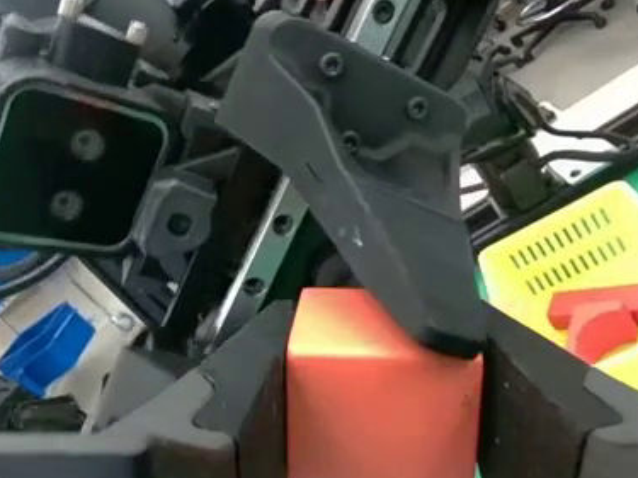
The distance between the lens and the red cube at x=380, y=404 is 0.093 meters.
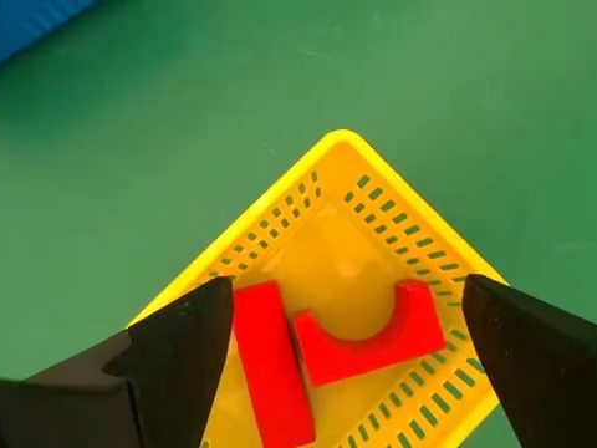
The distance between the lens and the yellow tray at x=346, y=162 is 0.159 meters.
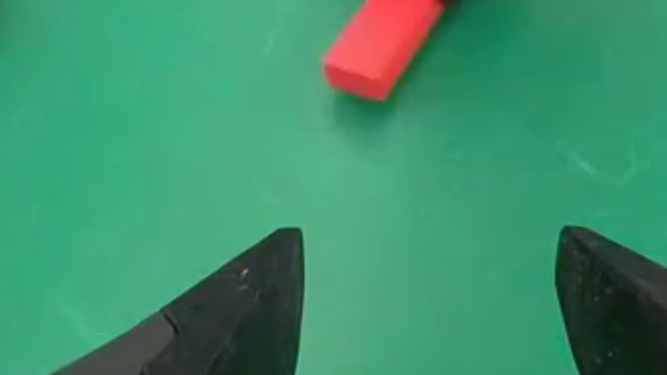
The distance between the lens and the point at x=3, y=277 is 0.239 meters.
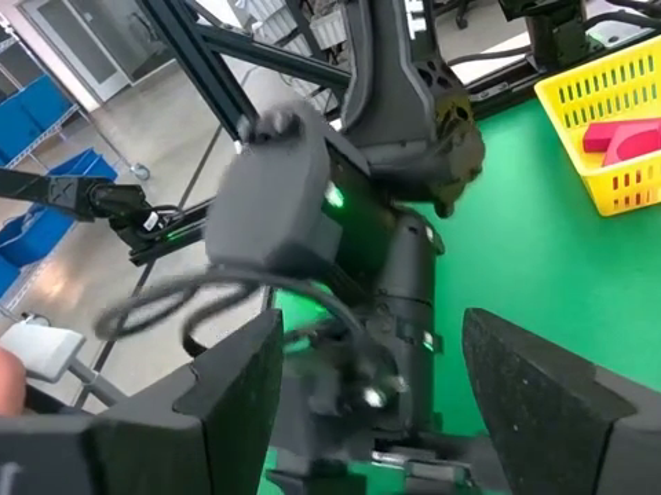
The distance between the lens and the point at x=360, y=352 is 0.174 meters.
